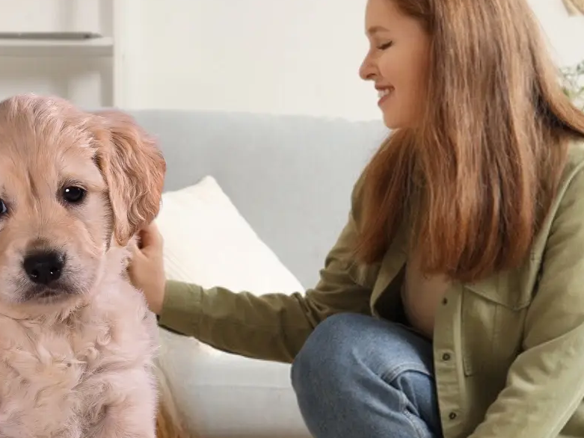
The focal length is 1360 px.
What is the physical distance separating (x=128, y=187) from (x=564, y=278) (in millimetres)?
540

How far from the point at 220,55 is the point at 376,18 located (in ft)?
7.63

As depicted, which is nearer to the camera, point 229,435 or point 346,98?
point 229,435

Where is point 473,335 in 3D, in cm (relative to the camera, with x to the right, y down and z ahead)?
(22, 14, 167)

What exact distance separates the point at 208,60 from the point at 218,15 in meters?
0.13

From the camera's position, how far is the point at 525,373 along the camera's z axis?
5.18 feet

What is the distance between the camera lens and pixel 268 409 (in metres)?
2.23

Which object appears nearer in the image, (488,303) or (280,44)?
(488,303)

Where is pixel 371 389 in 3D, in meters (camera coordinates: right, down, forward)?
(0.10, 0.21, 1.66)

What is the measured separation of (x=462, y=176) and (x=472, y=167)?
0.02m

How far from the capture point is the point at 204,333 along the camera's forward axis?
1804mm

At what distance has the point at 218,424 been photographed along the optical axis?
2235 millimetres

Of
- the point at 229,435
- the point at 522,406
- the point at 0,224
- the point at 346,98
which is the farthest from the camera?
the point at 346,98

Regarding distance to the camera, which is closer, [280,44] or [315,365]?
[315,365]

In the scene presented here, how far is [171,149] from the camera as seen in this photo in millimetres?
2867

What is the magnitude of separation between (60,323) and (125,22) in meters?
2.57

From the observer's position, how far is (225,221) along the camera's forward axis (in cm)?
261

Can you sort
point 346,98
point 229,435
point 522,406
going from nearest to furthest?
point 522,406 → point 229,435 → point 346,98

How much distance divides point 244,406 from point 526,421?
0.77 meters

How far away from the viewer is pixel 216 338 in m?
1.82

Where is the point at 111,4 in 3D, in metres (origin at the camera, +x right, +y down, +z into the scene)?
(-0.51, -0.61, 3.95)

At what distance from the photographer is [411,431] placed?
5.42ft

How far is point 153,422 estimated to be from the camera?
4.80 ft
